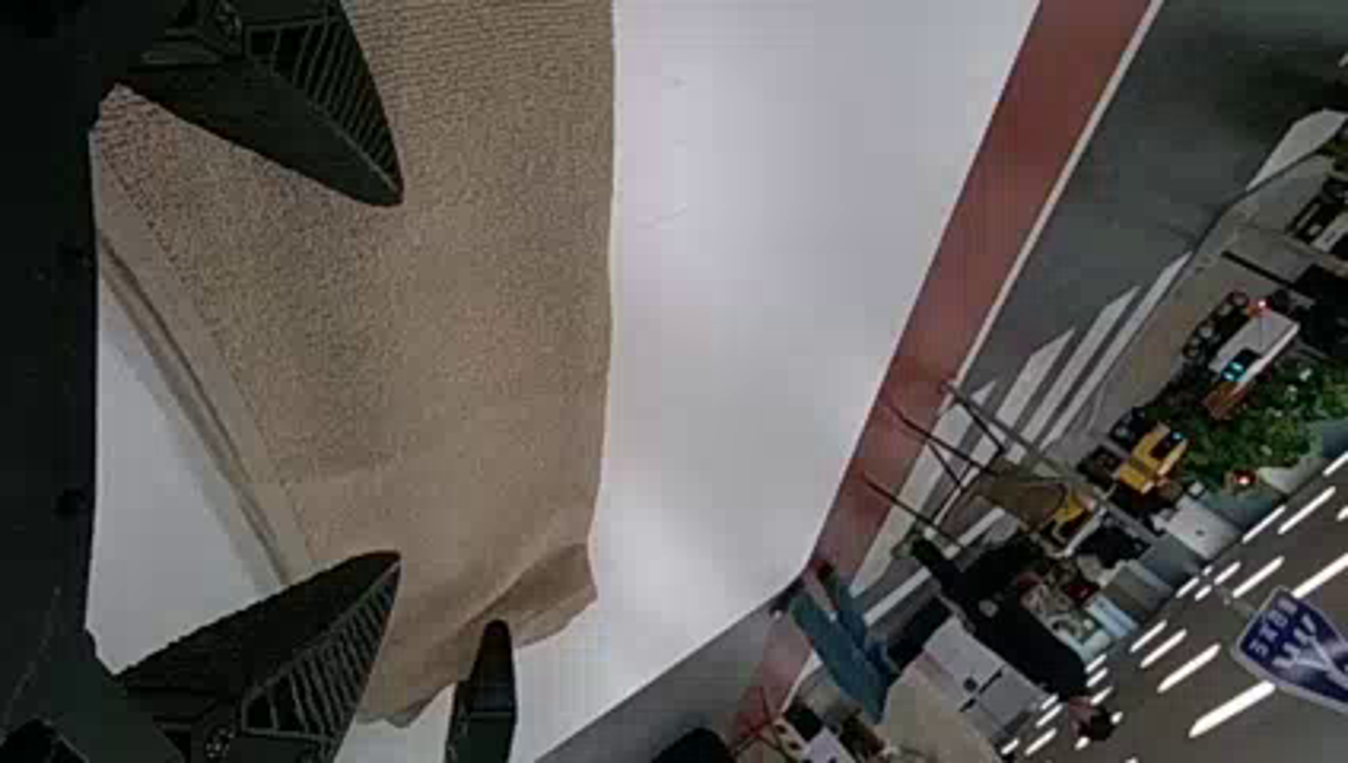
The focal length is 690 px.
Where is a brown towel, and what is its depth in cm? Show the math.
Location: (376, 338)
Opposite edges: (160, 357), (605, 357)
Size in pixels = 605 - 160 = 445 px
Actual size ~ 17.9 cm
Depth = focal length * actual size / size in pixels = 690 * 17.9 / 445 = 27.8 cm
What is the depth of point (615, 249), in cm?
32.8
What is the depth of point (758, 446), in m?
0.566
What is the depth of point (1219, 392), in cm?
796.9
